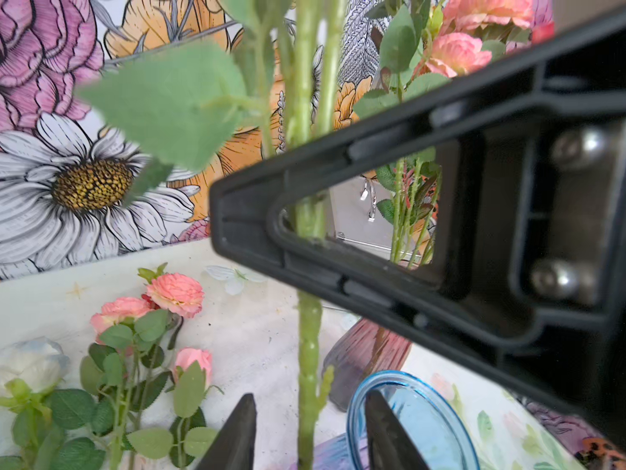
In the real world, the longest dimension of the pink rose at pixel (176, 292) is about 7.3 cm.
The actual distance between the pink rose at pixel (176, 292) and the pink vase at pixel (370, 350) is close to 27.6 cm.
